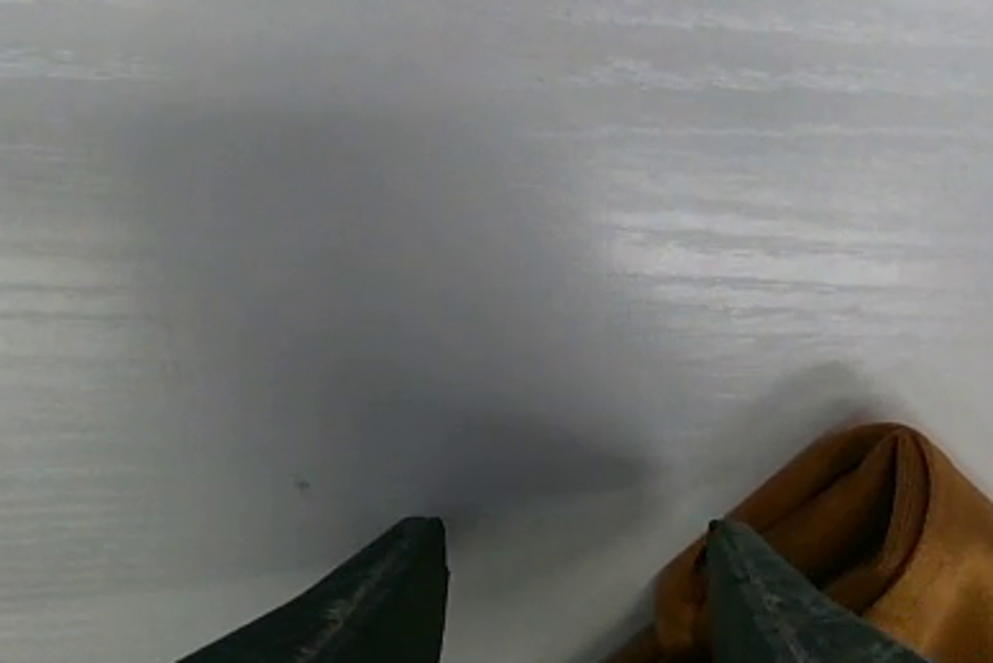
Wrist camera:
Based on this wrist cam shot, is the cloth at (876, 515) left of where the TCP is now? Reply YES or NO. Answer: NO.
